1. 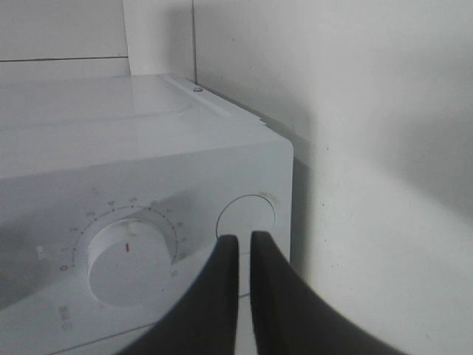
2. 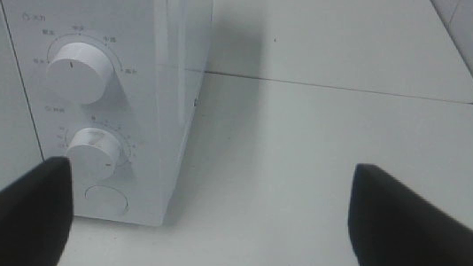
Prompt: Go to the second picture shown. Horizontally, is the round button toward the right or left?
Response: left

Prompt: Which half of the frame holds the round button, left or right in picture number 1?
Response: left

